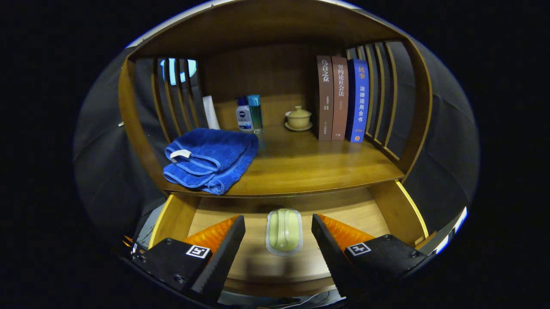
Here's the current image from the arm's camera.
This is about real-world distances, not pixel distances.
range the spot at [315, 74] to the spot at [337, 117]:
146 mm.
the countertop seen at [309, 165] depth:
279 mm.
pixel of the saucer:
[292, 128]
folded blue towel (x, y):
[210, 159]
